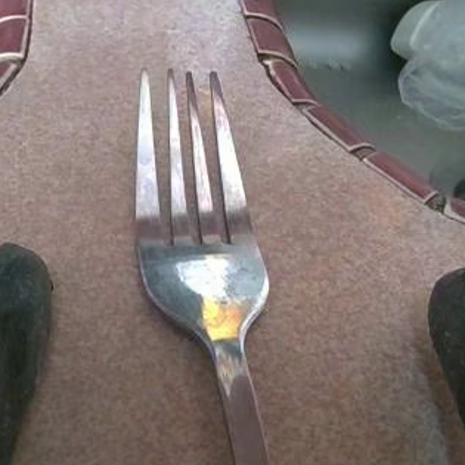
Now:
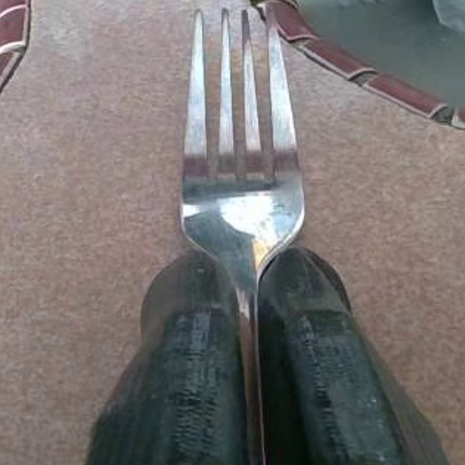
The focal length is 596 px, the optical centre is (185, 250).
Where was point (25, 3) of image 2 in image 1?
[26, 14]
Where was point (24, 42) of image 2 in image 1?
[22, 54]
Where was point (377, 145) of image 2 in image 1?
[375, 222]
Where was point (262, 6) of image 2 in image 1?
[268, 63]
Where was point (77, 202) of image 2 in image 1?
[69, 236]
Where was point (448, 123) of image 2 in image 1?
[440, 211]
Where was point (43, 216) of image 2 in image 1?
[31, 245]
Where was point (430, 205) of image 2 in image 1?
[424, 291]
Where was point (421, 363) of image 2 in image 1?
[413, 453]
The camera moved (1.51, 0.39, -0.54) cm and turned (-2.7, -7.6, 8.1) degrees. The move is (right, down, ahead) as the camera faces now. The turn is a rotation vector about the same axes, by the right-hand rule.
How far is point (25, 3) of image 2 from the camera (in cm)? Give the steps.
In image 1: (26, 14)
Lens distortion: small
Without the rotation = (26, 14) rotated by (2.7, 7.6, -8.1) degrees = (73, 8)
Shift in x = 73 - 25 = 48 px
Pixels from centre = 73 - 185 = -112 px
Depth = (focal length * move right - pixels from centre * move ahead) / shift = (596 * 1.51 - (-112) * (-0.54)) / 48 = (899.96 - 60.48) / 48 = 839.48 / 48 = 17.5 cm
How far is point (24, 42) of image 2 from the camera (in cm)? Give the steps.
In image 1: (22, 54)
Lens distortion: small
Without the rotation = (22, 54) rotated by (2.7, 7.6, -8.1) degrees = (75, 48)
Shift in x = 75 - 24 = 51 px
Pixels from centre = 75 - 185 = -110 px
Depth = (focal length * move right - pixels from centre * move ahead) / shift = (596 * 1.51 - (-110) * (-0.54)) / 51 = (899.96 - 59.4) / 51 = 840.56 / 51 = 16.5 cm
